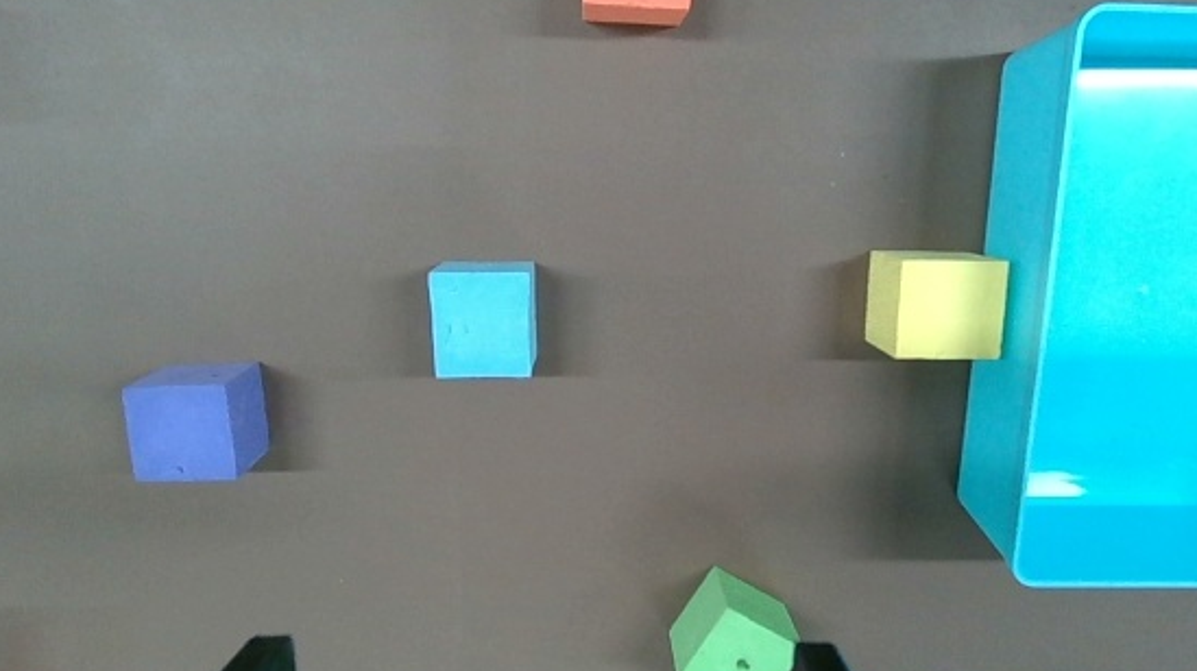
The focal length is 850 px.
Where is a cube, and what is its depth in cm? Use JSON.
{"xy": [197, 417], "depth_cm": 50.1}
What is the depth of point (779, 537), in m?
0.591
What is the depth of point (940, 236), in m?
0.549
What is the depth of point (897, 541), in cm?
59.4
